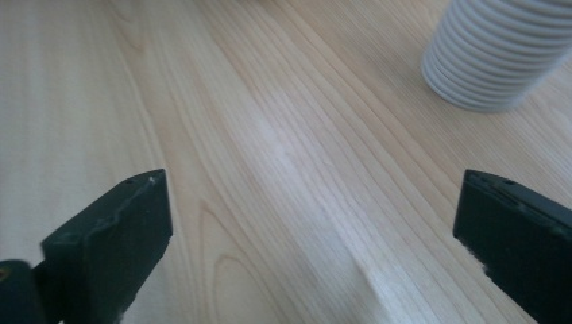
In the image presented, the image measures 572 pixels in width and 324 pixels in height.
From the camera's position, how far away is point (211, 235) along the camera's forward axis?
0.151 metres

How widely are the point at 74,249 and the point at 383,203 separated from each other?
0.141 m

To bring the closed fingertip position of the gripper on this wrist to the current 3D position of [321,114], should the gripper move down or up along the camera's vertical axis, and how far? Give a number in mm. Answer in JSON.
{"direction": "up", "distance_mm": 38}

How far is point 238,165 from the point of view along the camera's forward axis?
0.172 meters

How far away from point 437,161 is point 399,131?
29 mm

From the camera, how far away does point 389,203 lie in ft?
0.528

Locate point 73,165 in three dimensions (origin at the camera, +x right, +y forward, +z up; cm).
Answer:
(-12.5, 17.2, -0.2)

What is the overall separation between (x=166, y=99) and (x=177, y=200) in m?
0.076

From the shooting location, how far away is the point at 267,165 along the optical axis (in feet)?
0.565

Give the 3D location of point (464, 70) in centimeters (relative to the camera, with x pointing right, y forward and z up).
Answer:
(10.9, 17.8, 5.5)

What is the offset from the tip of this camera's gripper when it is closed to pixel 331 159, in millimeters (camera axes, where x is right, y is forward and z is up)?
(18, 62, 8)

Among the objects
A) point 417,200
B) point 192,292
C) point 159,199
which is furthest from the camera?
point 417,200

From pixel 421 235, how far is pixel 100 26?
280 millimetres

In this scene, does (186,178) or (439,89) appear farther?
(439,89)

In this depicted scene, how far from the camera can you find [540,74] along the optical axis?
0.554 ft

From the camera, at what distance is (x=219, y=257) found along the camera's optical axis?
0.145 metres

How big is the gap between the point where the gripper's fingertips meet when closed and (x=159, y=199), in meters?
0.054

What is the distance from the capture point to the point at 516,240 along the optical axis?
0.070m

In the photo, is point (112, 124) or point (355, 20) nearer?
point (112, 124)

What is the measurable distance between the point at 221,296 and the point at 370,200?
91mm

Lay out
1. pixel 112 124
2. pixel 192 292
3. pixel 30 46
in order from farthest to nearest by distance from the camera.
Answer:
pixel 30 46
pixel 112 124
pixel 192 292

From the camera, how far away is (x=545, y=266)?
0.208 ft

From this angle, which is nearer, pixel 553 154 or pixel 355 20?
pixel 553 154

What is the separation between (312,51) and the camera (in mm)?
223

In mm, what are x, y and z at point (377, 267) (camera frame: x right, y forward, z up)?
(45, 144, -52)

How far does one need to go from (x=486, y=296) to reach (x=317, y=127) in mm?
123

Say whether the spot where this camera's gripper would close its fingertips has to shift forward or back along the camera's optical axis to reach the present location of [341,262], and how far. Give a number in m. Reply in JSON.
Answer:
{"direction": "forward", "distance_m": 0.032}
